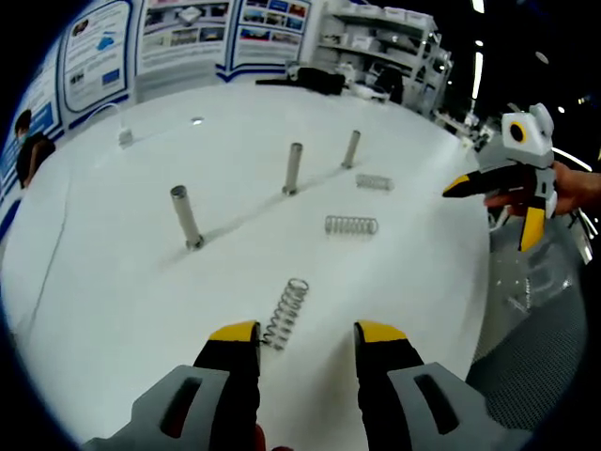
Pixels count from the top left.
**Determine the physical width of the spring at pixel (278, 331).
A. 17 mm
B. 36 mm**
A

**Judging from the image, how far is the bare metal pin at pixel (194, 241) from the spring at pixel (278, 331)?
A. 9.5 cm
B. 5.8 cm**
A

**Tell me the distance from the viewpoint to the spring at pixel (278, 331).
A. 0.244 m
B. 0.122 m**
B

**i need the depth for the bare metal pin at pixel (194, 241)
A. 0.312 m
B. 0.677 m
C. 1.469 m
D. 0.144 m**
D

